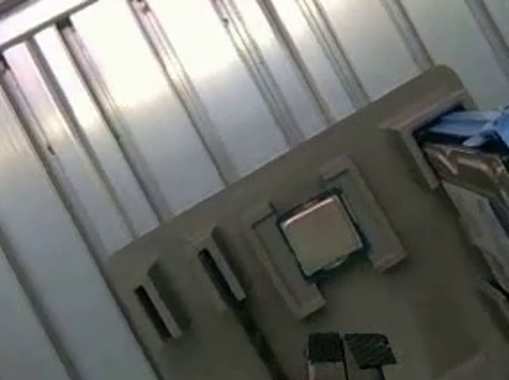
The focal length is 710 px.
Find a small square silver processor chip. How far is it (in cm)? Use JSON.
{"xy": [320, 231], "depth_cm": 35.3}
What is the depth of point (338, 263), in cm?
35.4
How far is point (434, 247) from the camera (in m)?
0.37
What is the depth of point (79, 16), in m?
0.37
